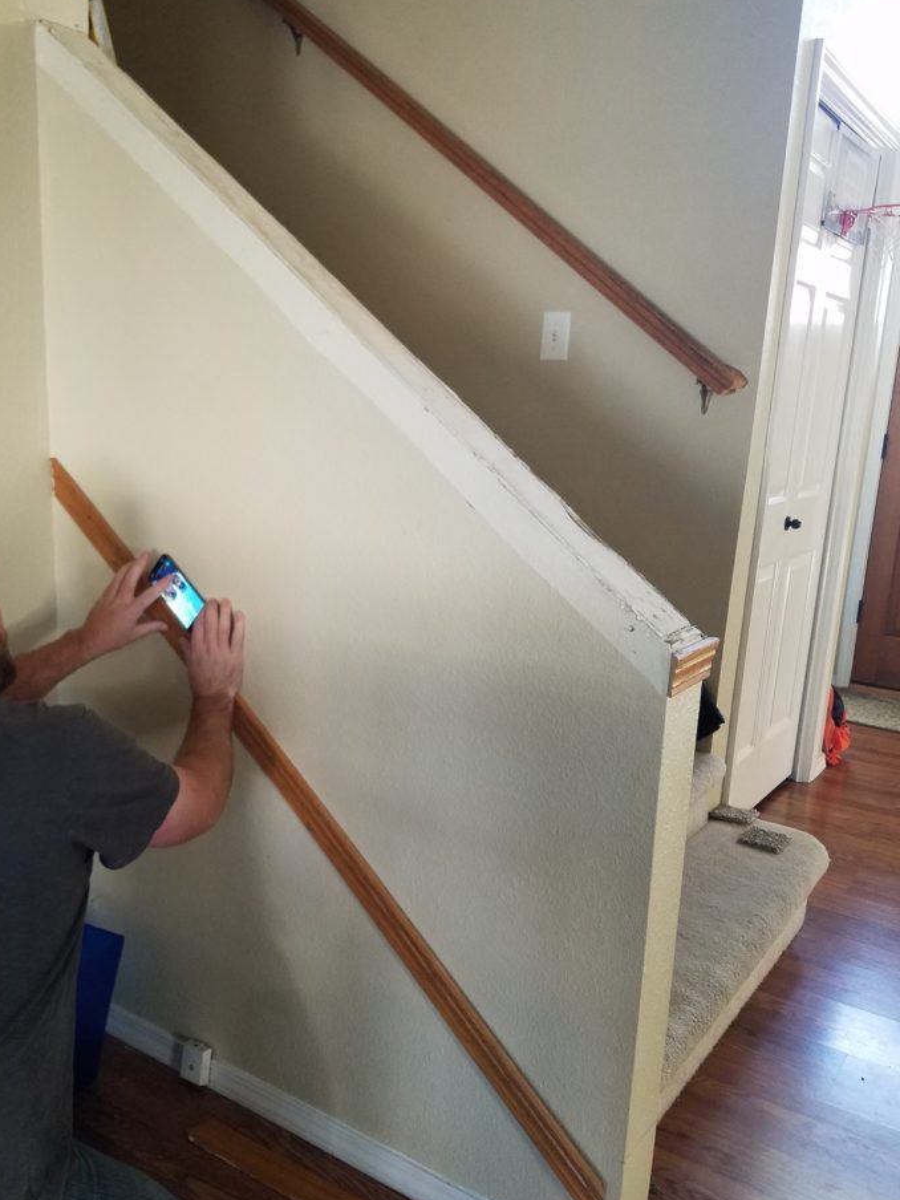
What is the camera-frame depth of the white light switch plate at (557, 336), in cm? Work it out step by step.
Edges: (557, 311), (553, 361)
Actual size across the line of sight ≈ 12.6 cm
Apparent size = √((557 - 553)² + (361 - 311)²) = 50 px
Focal length ≈ 1060 px
Depth = focal length · actual size / apparent size = 1060 · 12.6 / 50 = 267.1 cm
